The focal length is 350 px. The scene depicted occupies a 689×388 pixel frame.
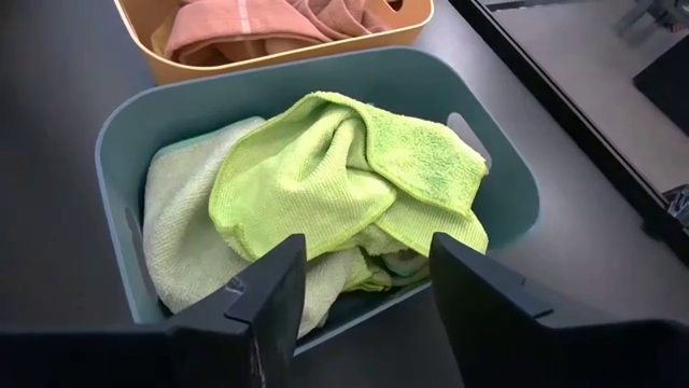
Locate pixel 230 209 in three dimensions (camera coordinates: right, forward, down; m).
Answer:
(-0.068, 0.209, 0.009)

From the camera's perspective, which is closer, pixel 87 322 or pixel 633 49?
pixel 87 322

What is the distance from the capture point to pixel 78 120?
32.9 cm

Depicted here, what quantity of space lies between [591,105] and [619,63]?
672 mm

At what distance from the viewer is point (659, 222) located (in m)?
0.44

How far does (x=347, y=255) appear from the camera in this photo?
9.29 inches

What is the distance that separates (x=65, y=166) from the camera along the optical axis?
1.000 feet

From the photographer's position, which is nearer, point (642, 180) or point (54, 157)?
point (54, 157)

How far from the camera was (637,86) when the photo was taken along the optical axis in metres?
2.41

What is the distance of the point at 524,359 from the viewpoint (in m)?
0.06

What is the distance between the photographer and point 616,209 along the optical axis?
44.6 centimetres

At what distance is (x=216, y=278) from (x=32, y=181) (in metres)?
0.22

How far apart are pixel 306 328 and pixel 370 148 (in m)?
0.12

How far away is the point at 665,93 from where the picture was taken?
2.29 metres

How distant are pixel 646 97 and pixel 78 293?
3.18 metres

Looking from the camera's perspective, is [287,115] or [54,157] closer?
[287,115]

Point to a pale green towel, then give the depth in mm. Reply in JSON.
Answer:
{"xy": [177, 233], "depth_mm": 203}

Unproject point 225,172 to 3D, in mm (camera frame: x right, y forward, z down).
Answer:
(-74, 219, -13)
